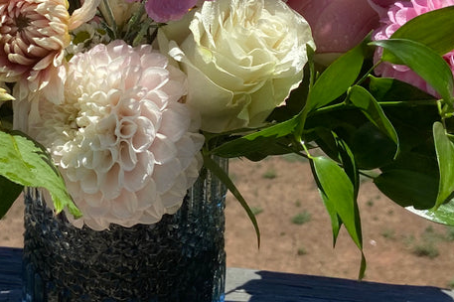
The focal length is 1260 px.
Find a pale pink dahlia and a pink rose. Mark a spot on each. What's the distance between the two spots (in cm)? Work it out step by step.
Pale pink dahlia: pixel (117, 134), depth ≈ 60.2 cm
Pink rose: pixel (347, 1), depth ≈ 64.3 cm
Gap across the image ≈ 13.3 cm
Depth gap = 64.3 - 60.2 = 4.1 cm
Total distance = sqrt(gap across the image^2 + depth gap^2) = sqrt(13.3^2 + 4.1^2) = 13.9 cm
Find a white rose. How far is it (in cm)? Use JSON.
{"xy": [239, 55], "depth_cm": 59.1}
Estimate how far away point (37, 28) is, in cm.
59.3
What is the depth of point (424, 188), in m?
0.60
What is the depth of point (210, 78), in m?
0.60
